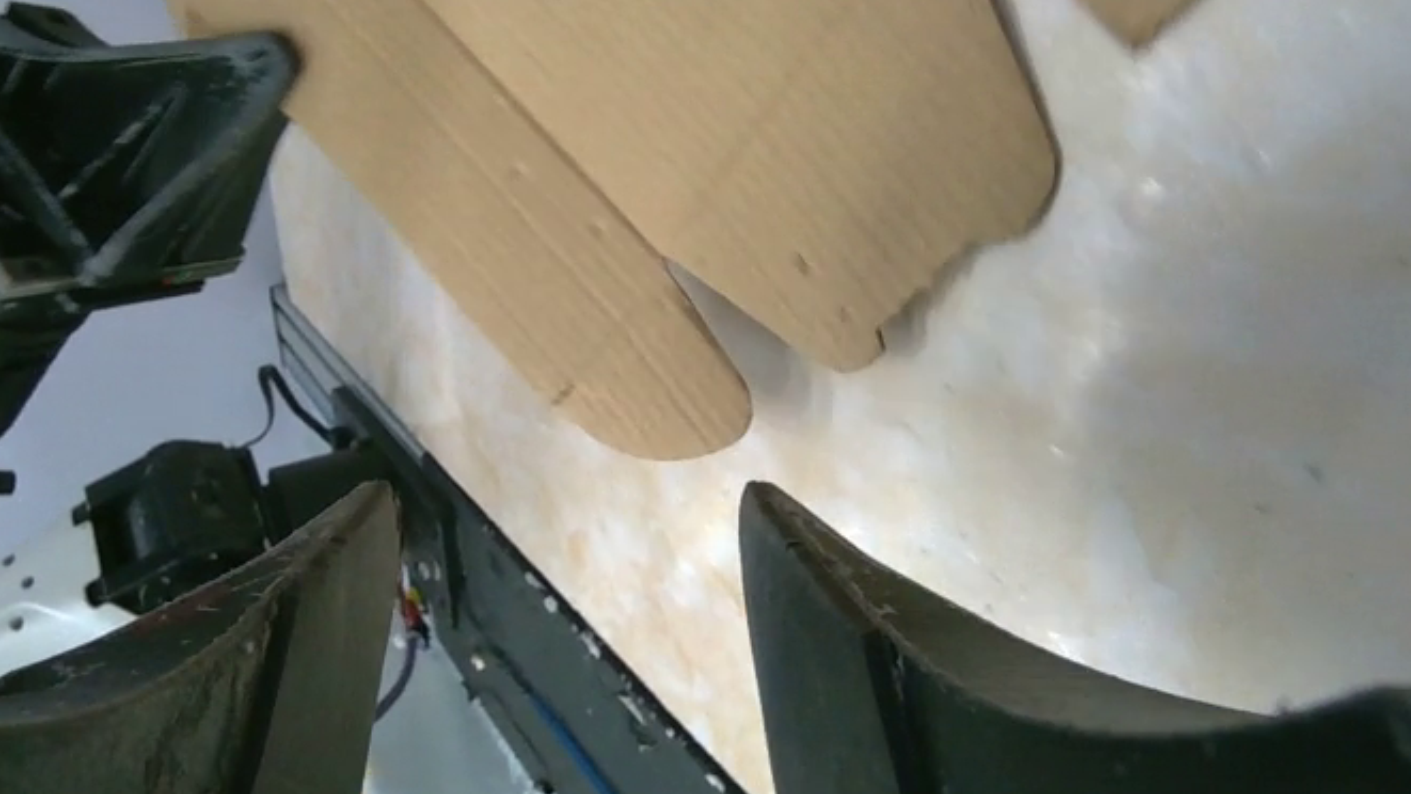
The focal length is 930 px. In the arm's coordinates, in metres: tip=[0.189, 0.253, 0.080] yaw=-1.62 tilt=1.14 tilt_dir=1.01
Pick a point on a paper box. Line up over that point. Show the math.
Paper box: pixel (649, 67)
Going straight down, the gripper lands at: (891, 410)
Gap right in the picture ≈ -0.055 m
Gap up in the picture ≈ 0.060 m
Picture right, in the arm's axes = (cos(yaw), sin(yaw)) = (cos(-1.62), sin(-1.62)) = (-0.049, -0.999)
Picture up, in the arm's axes = (-sin(yaw), cos(yaw)) = (0.999, -0.049)
Move = gap right × picture right + gap up × picture up = -0.055 × (-0.049, -0.999) + 0.060 × (0.999, -0.049) = (0.063, 0.052) m
Target = tip + move = (0.189, 0.253) + (0.063, 0.052) = (0.252, 0.305) m
Distance to move = √(0.063² + 0.052²) = 0.082 m
Lined up to begin with (within 0.02 m)? 0.082 ≥ 0.02, so no
